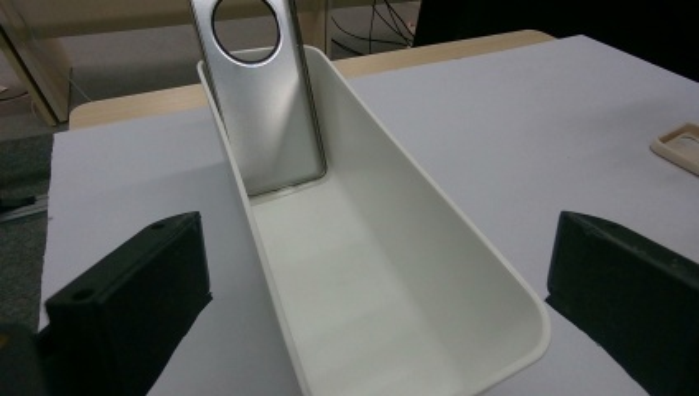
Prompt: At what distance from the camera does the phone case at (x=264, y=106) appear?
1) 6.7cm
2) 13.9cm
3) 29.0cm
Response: 3) 29.0cm

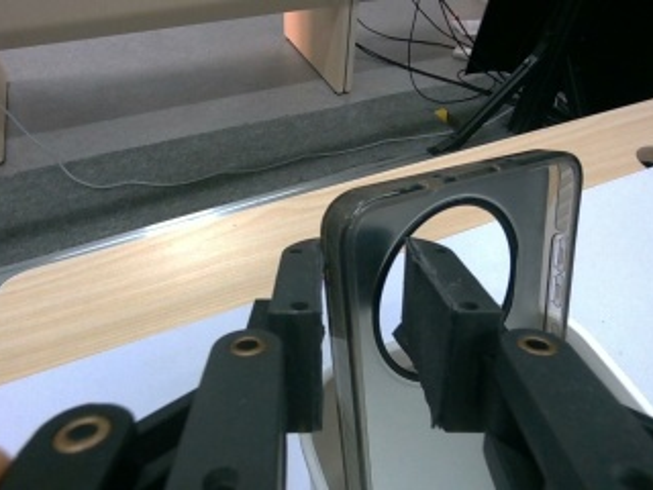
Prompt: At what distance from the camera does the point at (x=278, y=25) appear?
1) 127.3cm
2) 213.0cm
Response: 2) 213.0cm

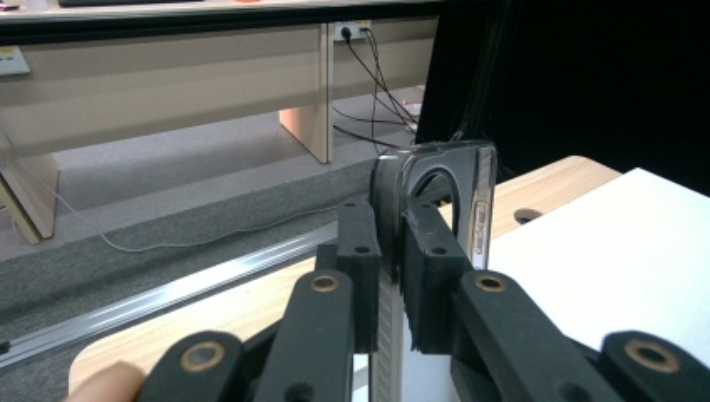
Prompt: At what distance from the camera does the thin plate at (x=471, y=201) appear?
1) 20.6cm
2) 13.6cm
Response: 2) 13.6cm

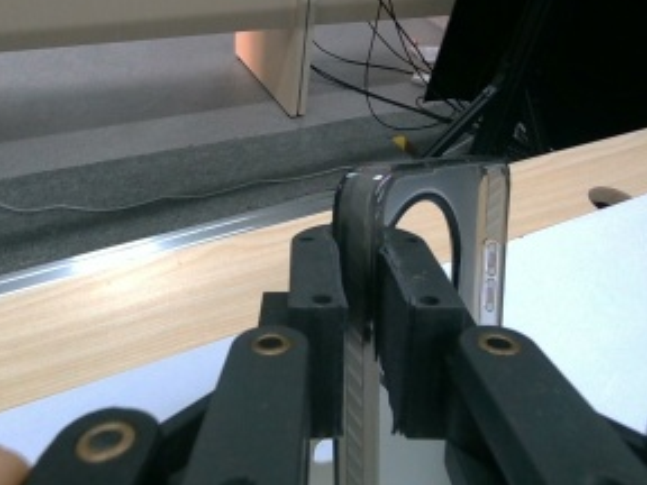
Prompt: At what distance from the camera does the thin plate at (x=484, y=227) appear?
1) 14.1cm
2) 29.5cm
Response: 1) 14.1cm

